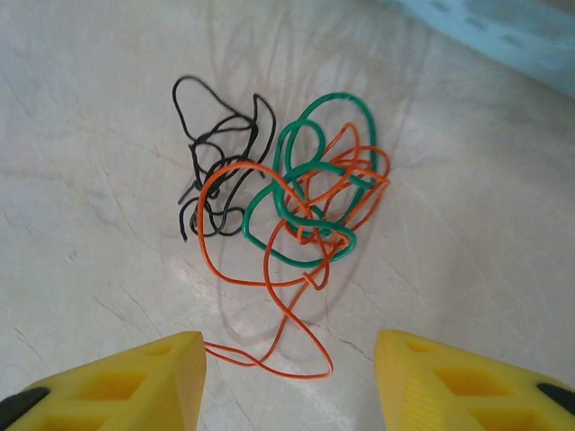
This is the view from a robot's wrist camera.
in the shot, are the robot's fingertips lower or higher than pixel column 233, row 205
lower

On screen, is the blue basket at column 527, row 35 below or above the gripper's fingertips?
above

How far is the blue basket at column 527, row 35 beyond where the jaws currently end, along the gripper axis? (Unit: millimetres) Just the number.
62

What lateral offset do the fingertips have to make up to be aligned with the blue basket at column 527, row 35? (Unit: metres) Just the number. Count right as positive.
0.078

